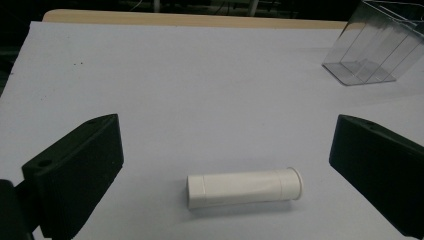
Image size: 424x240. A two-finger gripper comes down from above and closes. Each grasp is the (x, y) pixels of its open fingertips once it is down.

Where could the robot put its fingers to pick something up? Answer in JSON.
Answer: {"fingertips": [[236, 168], [247, 220]]}

